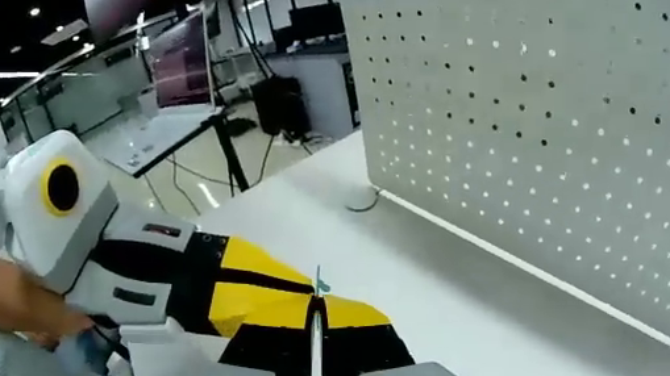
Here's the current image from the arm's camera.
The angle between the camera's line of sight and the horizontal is 35 degrees.
